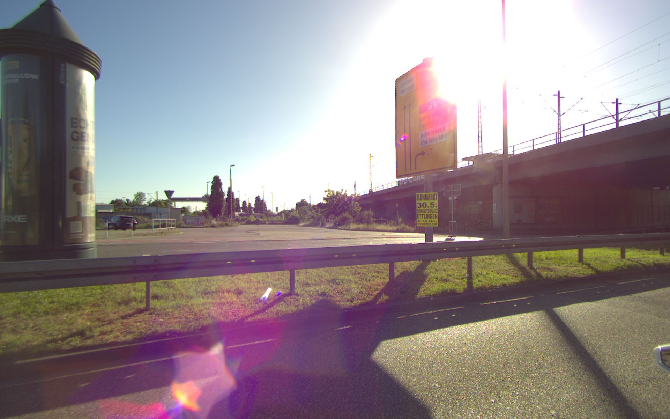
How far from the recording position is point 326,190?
6432cm

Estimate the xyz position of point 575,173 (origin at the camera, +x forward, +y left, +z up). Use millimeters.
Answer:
(33109, -22930, 3617)

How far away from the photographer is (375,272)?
689 centimetres

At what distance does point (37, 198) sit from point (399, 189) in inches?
2453

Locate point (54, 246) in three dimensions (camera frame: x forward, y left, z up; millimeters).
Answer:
(6455, 5313, -624)

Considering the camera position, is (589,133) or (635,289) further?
(589,133)

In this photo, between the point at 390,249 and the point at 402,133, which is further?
the point at 402,133

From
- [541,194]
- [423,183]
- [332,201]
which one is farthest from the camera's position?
[332,201]

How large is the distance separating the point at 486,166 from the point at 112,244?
33.8m

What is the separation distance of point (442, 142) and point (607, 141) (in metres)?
23.3

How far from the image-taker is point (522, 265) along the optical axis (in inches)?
298

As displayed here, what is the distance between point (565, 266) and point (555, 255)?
173cm

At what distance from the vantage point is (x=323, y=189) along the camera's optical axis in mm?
62790

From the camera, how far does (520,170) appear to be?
110ft

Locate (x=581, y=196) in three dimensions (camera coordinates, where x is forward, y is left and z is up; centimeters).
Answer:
(3953, -2804, 174)

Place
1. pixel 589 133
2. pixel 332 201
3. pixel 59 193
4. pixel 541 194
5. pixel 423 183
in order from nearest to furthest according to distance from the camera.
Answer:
pixel 59 193 < pixel 589 133 < pixel 541 194 < pixel 423 183 < pixel 332 201

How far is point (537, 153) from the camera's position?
28502 millimetres

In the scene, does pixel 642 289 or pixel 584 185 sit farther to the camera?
pixel 584 185

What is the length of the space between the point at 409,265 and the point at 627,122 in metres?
22.2

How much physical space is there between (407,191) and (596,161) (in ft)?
120

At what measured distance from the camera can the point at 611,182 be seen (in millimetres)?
41552

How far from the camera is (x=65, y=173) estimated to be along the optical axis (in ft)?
21.9

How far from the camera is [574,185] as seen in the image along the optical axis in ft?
129
